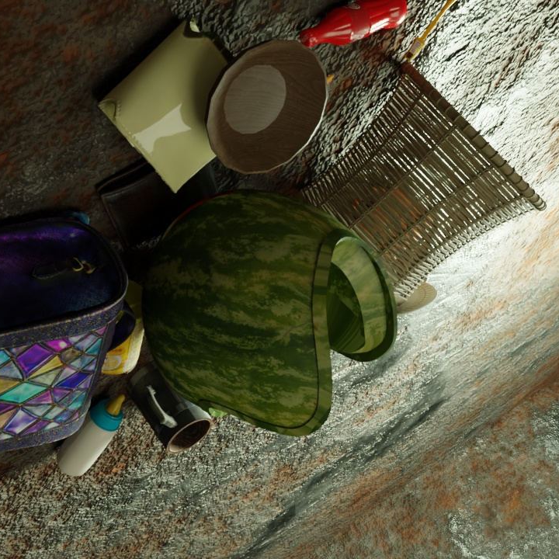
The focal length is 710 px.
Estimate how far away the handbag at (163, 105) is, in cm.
63.2
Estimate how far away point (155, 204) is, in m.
0.72
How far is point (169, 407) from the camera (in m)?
0.93
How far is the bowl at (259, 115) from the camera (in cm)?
60.2
